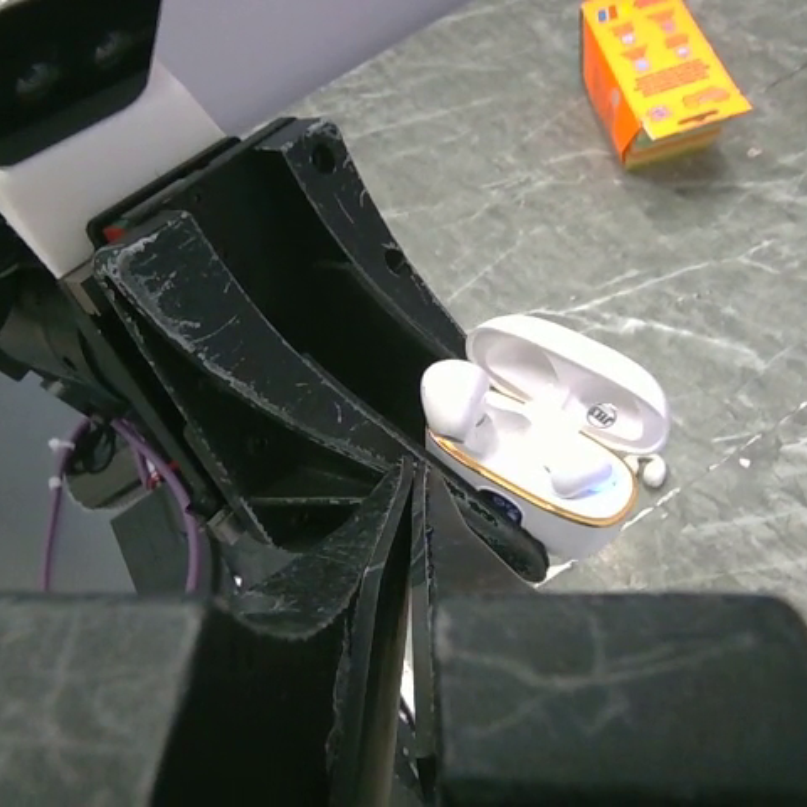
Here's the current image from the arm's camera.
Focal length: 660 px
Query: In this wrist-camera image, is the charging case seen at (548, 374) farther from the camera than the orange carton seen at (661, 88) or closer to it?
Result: closer
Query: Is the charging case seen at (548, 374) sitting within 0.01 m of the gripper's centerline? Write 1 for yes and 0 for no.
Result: 0
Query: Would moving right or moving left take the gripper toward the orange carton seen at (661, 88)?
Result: right
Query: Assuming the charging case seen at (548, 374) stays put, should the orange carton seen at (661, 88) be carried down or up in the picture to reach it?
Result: down
